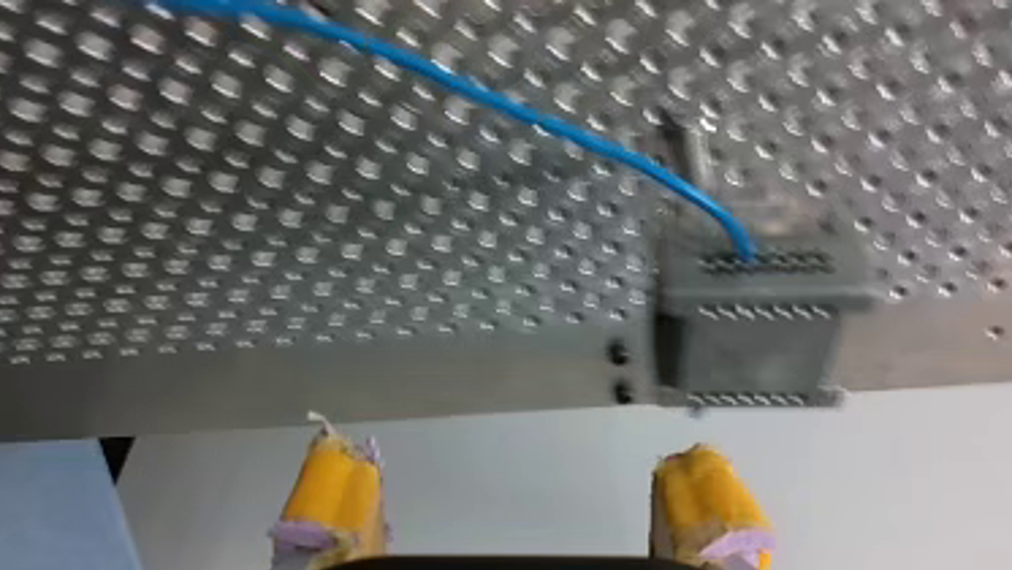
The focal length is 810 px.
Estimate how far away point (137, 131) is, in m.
0.311
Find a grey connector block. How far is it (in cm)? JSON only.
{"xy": [750, 318], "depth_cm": 18.0}
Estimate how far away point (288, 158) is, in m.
0.317
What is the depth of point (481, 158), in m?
0.313
